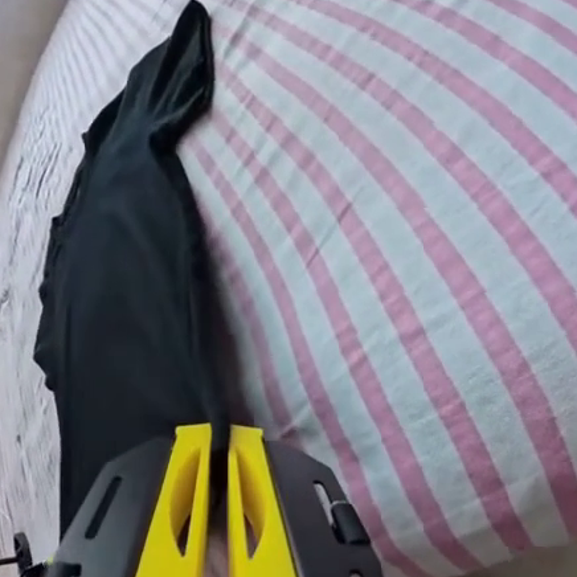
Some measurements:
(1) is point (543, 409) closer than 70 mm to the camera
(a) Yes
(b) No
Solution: b
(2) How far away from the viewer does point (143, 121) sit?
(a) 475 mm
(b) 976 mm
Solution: a
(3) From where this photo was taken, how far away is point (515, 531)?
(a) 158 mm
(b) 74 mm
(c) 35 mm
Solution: a
